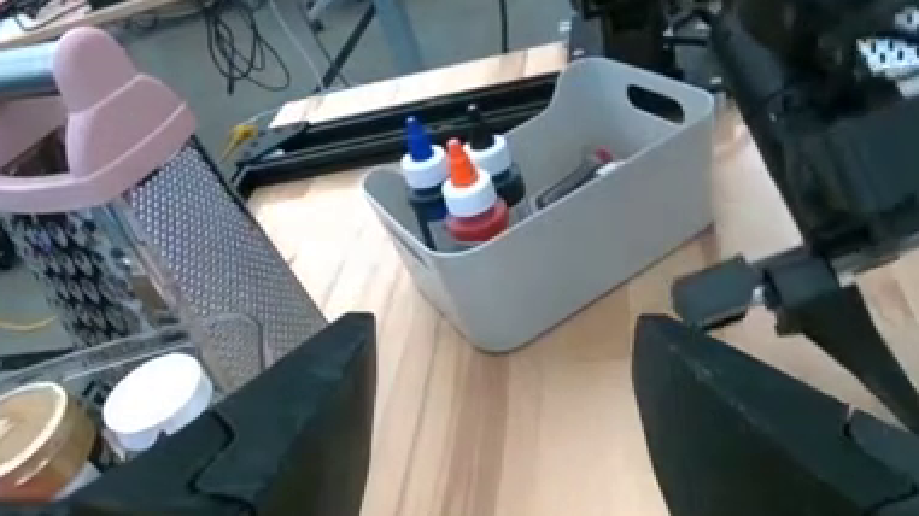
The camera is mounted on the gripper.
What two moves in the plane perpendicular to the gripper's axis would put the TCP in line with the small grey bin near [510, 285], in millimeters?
Right 27 mm and down 119 mm.

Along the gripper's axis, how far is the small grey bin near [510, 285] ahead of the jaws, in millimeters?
281 mm.

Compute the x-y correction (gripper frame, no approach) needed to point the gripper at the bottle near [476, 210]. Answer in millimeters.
Right 9 mm and down 81 mm.

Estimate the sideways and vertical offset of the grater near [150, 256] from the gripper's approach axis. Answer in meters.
Left 0.15 m and down 0.09 m.

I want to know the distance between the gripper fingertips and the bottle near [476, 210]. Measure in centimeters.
30 cm.

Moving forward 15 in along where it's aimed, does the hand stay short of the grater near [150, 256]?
No.

